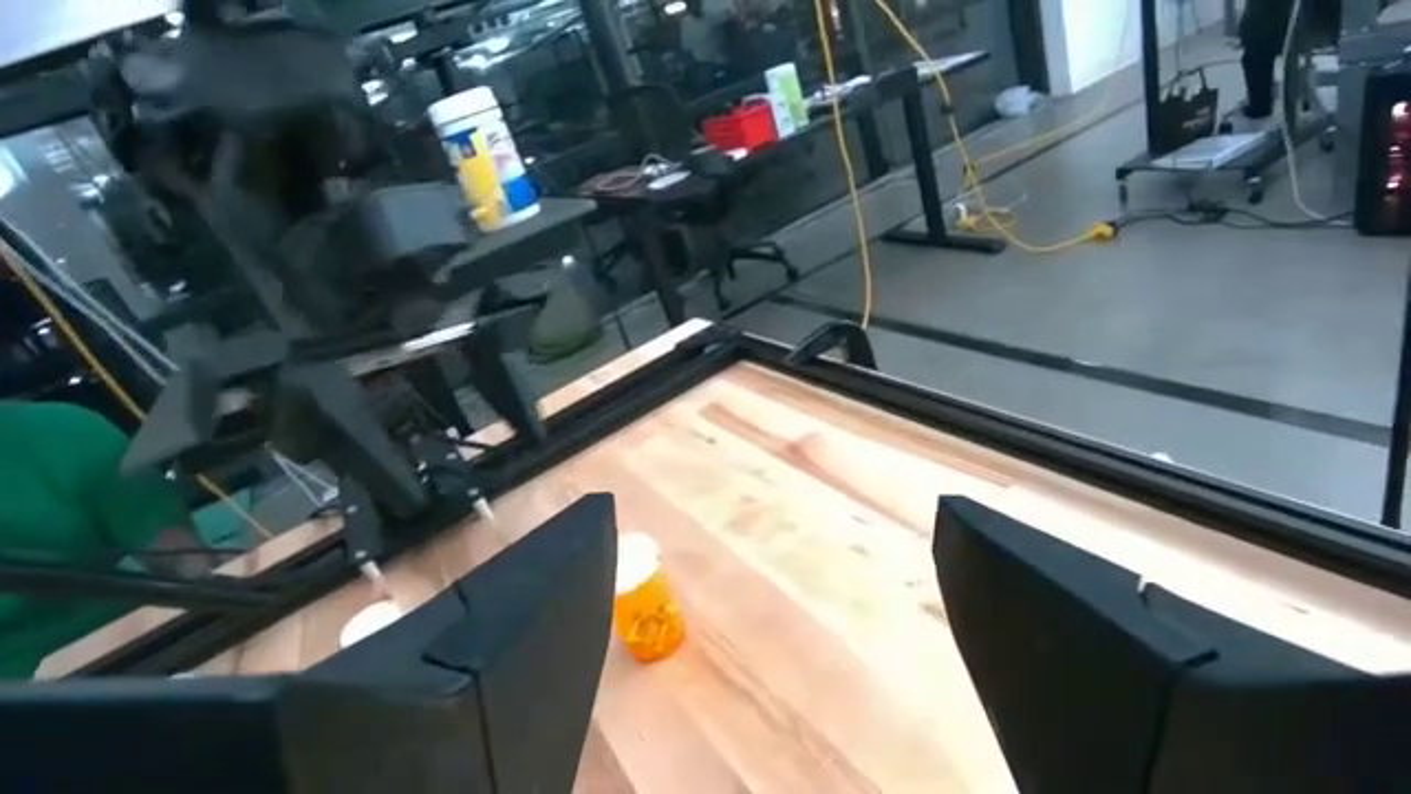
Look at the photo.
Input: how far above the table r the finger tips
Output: 0.249 m
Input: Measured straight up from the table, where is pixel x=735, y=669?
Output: 0.000 m
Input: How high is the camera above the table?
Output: 0.317 m
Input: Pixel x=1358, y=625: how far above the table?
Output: 0.000 m
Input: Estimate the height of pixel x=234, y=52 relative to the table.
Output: 0.369 m
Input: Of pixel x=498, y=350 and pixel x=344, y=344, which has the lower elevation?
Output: pixel x=498, y=350
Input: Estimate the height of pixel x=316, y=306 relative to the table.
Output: 0.261 m
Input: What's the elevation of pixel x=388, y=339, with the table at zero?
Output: 0.234 m
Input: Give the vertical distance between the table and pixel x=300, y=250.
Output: 0.286 m
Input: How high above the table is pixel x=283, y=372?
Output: 0.249 m
